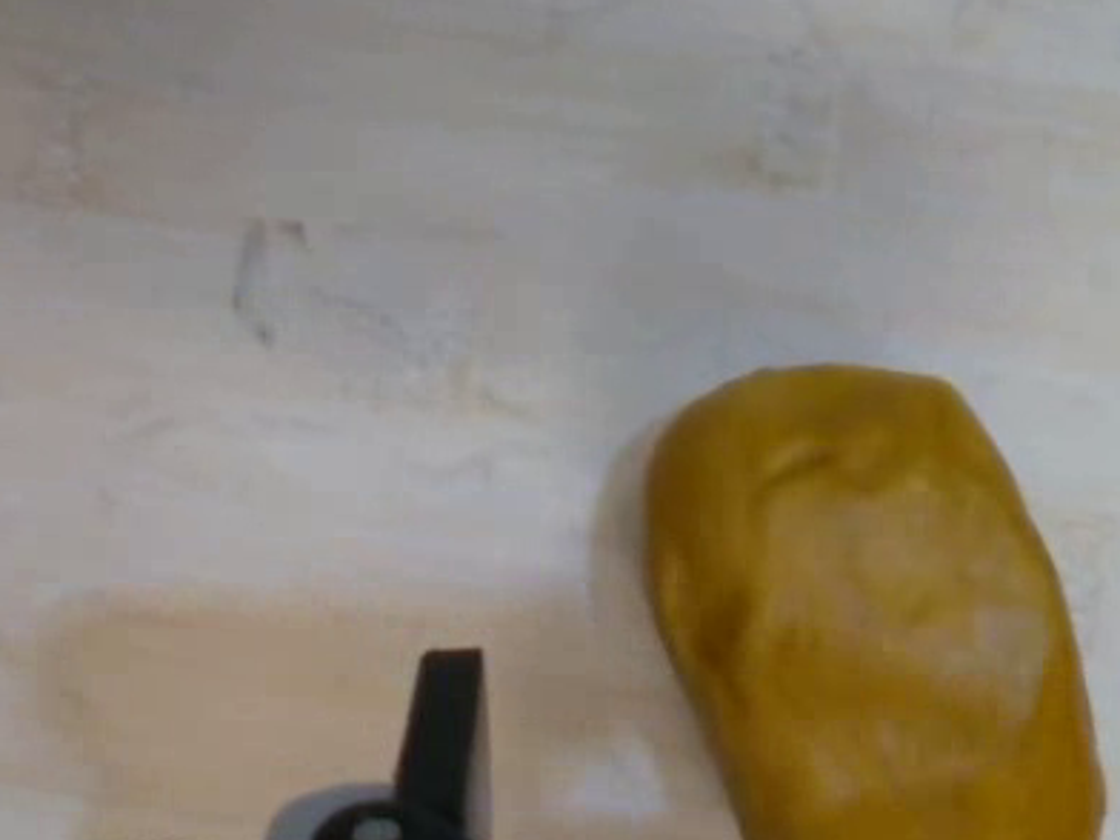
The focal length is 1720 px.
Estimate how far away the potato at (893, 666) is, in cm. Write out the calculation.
Real size ~ 5.4 cm
Edge pixels: (707, 740), (1063, 600)
Apparent size = sqrt((1063 - 707)**2 + (740 - 600)**2) = 383 px
Distance from the camera = focal length * real size / apparent size = 1720 * 5.4 / 383 = 24.3 cm
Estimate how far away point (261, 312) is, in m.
0.30
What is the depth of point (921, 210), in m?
0.30
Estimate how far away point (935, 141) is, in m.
0.30
